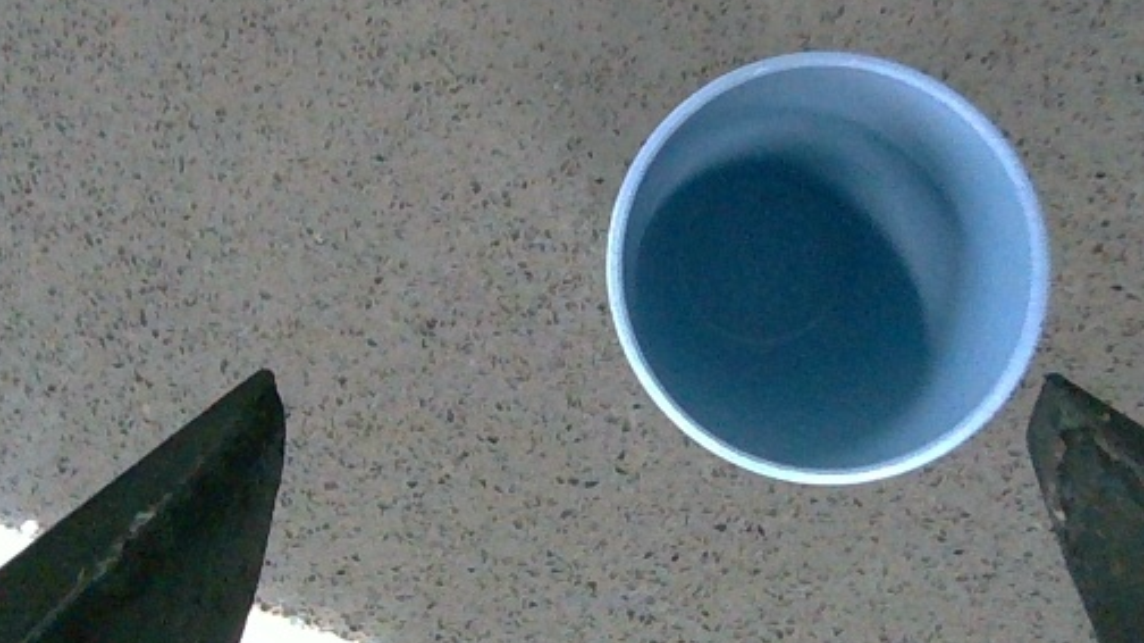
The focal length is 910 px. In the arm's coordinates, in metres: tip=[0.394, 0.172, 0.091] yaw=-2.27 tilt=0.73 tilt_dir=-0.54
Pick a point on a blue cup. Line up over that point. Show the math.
Blue cup: at (829, 248)
Going straight down, the gripper lands at: (655, 404)
Offset right in the picture ≈ 0.049 m
Offset up in the picture ≈ 0.045 m
Picture right, in the arm's axes = (cos(yaw), sin(yaw)) = (cos(-2.27), sin(-2.27)) = (-0.644, -0.765)
Picture up, in the arm's axes = (-sin(yaw), cos(yaw)) = (0.765, -0.644)
Move = offset right × picture right + offset up × picture up = 0.049 × (-0.644, -0.765) + 0.045 × (0.765, -0.644) = (0.003, -0.066) m
Target = tip + move = (0.394, 0.172) + (0.003, -0.066) = (0.397, 0.106) m
Distance to move = √(0.003² + (-0.066)²) = 0.066 m
Lined up to begin with (within 0.02 m)? 0.066 ≥ 0.02, so no
